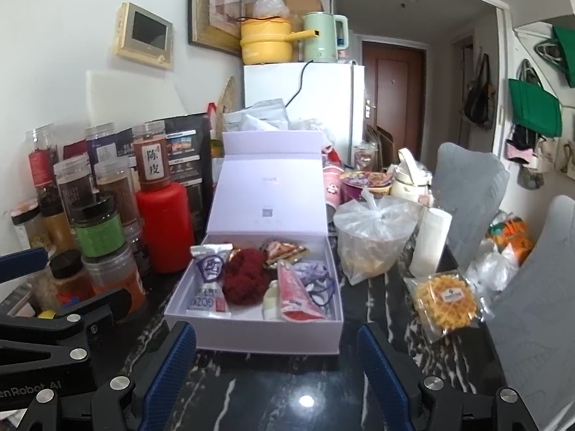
> If the dark red fluffy scrunchie and the white roll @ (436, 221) got mixed up and traded places, where would the white roll sit relative to the dark red fluffy scrunchie afterward, right or left?
[A] left
[B] right
A
> Because of the white roll, which side of the frame is the risky lane, right or left?
[A] left
[B] right
B
